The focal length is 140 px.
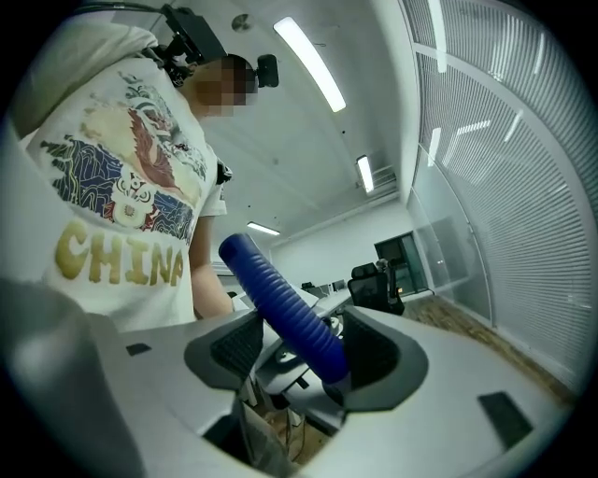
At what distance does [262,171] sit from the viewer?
2.923 m

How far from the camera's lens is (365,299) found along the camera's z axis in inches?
65.14

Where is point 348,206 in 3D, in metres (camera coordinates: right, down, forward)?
(1.469, -1.063, 4.288)

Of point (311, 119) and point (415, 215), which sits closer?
point (311, 119)

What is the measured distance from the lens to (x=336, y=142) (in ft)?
8.582

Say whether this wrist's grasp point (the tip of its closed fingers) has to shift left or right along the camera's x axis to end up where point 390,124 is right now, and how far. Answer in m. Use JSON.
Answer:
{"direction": "right", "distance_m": 1.554}

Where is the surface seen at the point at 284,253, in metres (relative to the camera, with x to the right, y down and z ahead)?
(-0.658, 0.509, 5.377)

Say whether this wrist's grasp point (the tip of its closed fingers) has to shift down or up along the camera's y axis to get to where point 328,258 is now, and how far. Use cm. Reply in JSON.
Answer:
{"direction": "down", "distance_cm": 53.2}

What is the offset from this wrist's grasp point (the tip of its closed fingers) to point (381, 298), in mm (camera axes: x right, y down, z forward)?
(996, 666, 1435)

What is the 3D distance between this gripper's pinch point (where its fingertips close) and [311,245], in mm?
4796

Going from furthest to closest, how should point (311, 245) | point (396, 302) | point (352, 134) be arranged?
point (311, 245)
point (352, 134)
point (396, 302)

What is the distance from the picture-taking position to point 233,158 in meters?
2.458

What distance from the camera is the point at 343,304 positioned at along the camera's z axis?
1918 millimetres

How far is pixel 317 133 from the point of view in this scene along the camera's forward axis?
7.877 ft

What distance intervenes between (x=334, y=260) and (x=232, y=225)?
11.765 ft

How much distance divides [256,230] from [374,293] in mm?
4338

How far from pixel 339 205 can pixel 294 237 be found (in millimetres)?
1937

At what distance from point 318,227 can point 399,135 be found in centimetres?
338.6

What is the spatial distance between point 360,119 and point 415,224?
2819 mm

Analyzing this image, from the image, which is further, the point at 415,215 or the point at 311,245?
the point at 311,245

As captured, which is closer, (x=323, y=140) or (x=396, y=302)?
(x=396, y=302)

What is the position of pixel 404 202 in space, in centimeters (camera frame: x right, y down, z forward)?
(278.4, -104.0, 328.4)

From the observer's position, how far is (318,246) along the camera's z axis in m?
4.770

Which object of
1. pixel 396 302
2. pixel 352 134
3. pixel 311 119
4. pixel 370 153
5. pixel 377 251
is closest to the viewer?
pixel 396 302

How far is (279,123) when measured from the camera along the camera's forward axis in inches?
82.34

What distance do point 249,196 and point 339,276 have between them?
3.553 m

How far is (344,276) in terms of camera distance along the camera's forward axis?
4215mm
